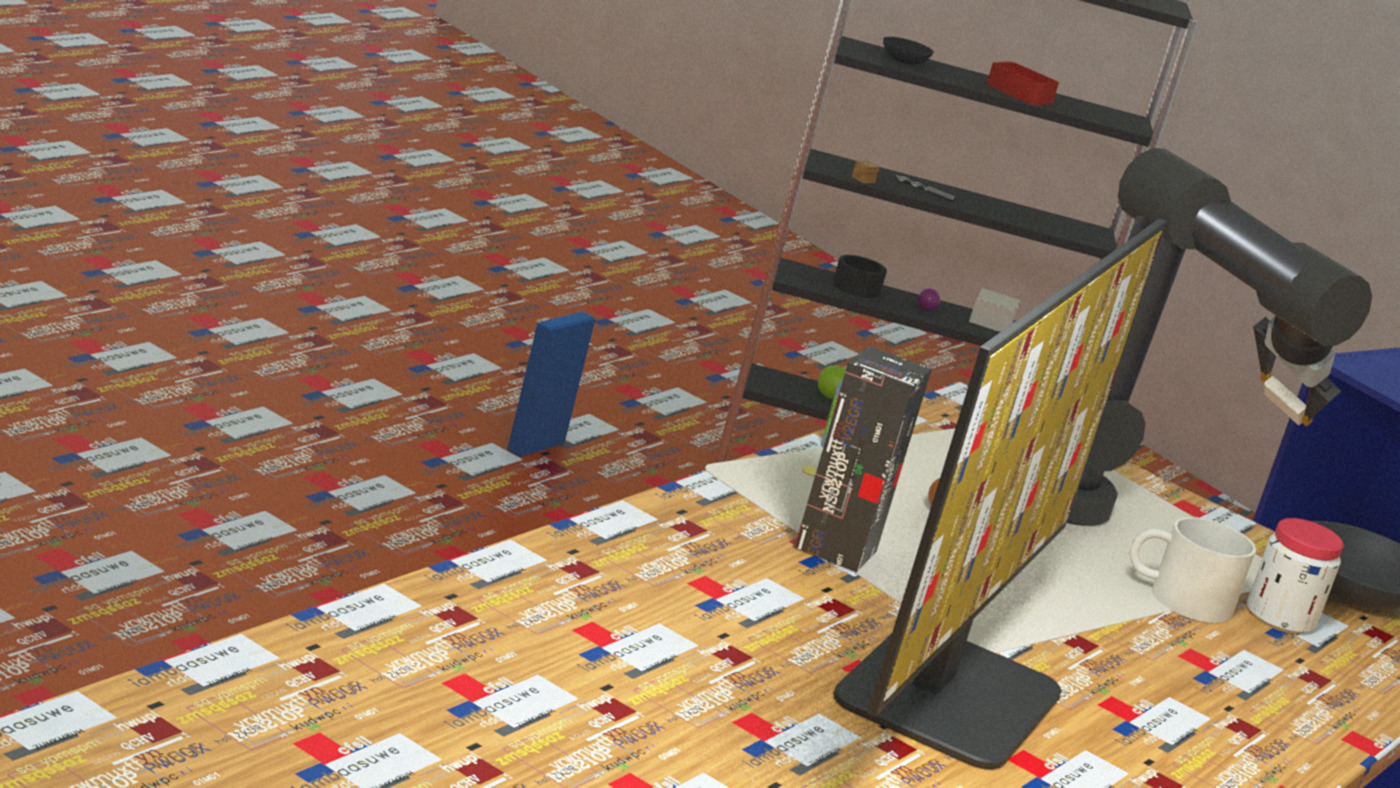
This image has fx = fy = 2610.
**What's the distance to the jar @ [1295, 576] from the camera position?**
2.75 m

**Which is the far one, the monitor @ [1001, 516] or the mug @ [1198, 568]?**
the mug

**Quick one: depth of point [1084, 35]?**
5.95 m

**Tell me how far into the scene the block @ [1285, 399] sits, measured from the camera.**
3.05 m

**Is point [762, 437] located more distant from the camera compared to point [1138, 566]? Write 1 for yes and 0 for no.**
1

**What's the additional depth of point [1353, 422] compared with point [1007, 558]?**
1.50 m

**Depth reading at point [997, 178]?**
6.17 m

